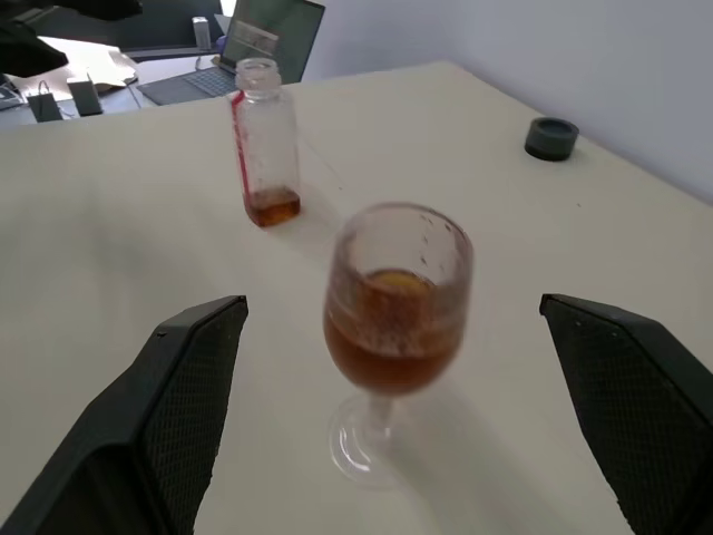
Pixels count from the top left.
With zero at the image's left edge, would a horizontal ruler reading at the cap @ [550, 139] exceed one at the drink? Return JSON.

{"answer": "yes"}

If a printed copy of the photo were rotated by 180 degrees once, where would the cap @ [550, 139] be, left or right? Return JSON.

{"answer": "left"}

